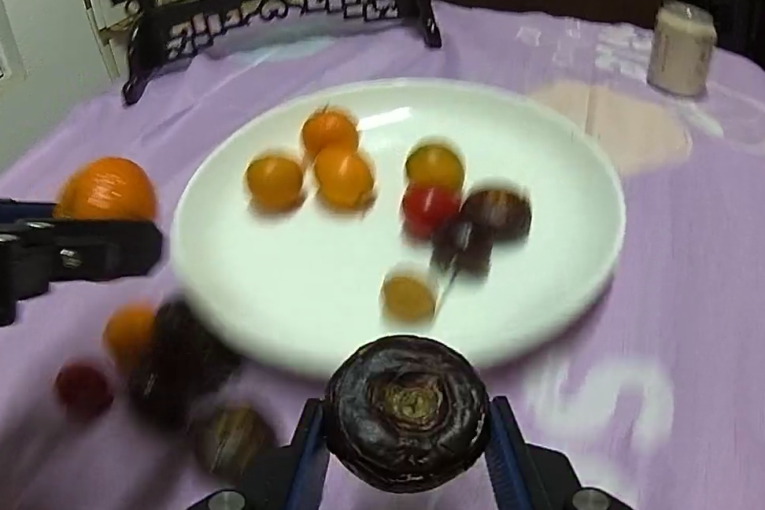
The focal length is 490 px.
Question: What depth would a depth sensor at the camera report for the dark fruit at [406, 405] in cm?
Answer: 11.1

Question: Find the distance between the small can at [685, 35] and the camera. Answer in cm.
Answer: 36.1

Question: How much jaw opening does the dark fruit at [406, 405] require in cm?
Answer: 3.8

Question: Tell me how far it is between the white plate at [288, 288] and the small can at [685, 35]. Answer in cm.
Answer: 42.0

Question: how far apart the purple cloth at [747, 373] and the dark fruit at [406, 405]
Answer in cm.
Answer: 18.9

